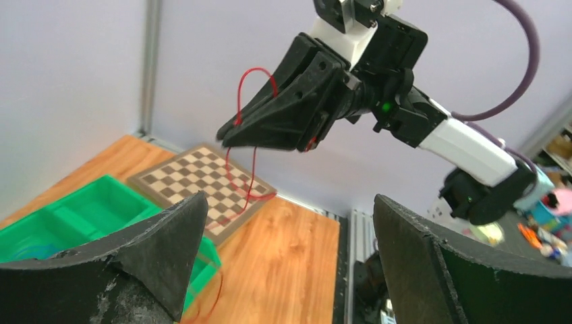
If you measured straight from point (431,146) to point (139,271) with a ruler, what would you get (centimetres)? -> Estimated: 39.8 cm.
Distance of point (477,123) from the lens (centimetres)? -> It's 74.5 cm away.
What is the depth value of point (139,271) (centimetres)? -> Roughly 8.2 cm.
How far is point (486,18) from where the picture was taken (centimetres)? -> 62.2 cm.
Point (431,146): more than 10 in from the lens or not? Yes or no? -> Yes
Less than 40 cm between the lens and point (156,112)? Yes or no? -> No
